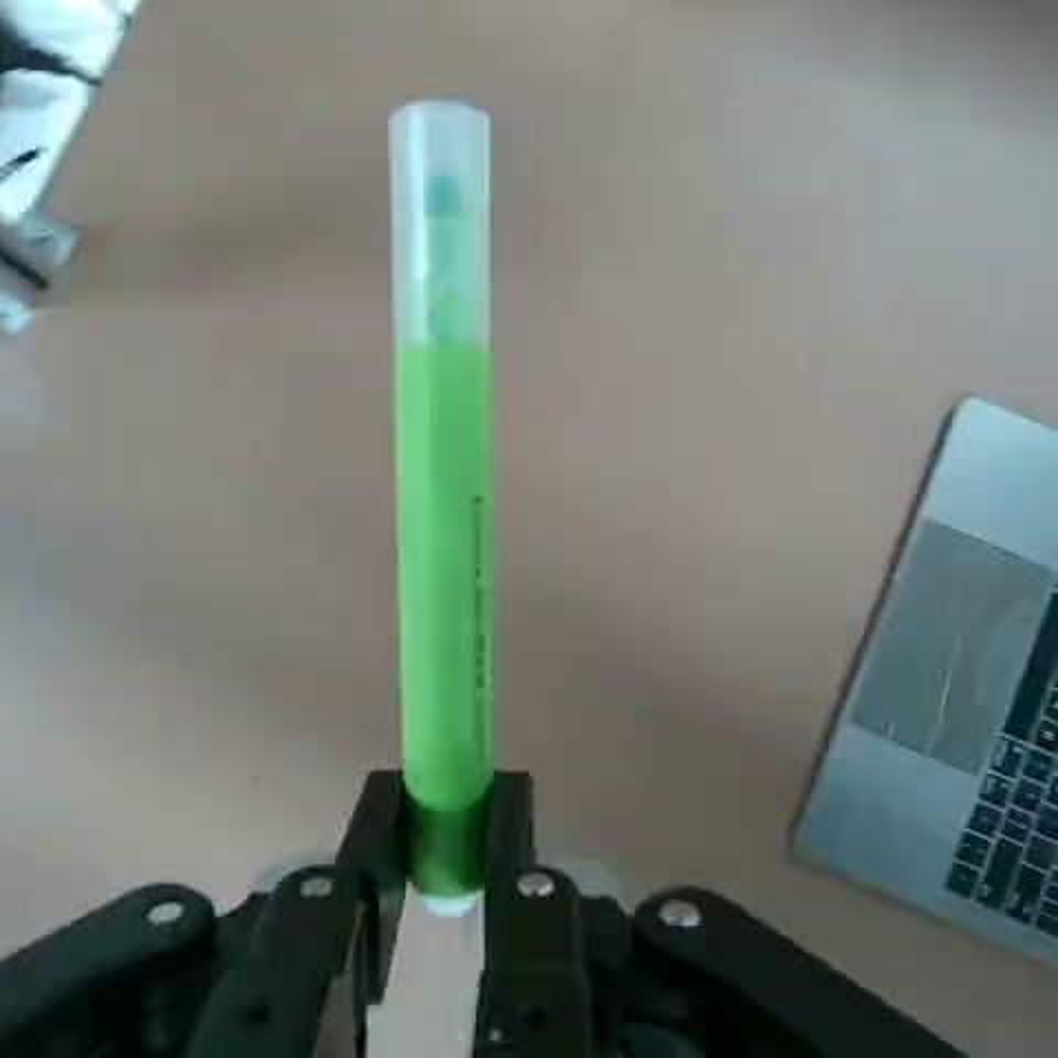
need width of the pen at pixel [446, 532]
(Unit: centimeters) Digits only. 1.5
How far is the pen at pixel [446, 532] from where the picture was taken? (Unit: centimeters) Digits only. 13.6
